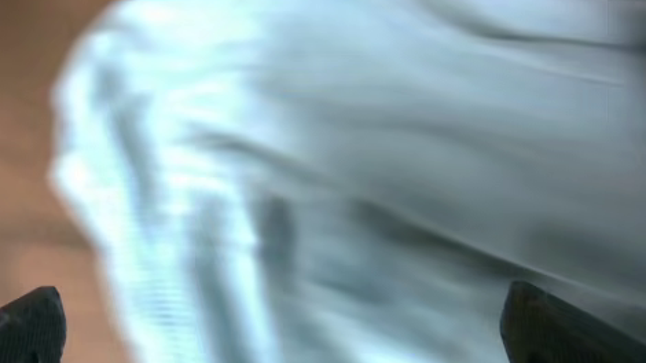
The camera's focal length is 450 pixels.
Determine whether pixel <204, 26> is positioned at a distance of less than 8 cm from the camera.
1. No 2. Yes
1.
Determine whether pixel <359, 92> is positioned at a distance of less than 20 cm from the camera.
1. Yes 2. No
1.
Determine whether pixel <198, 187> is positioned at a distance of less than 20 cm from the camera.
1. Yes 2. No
1.
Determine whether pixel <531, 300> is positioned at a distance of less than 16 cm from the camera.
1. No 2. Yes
2.
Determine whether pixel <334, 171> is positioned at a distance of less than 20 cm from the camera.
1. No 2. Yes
2.
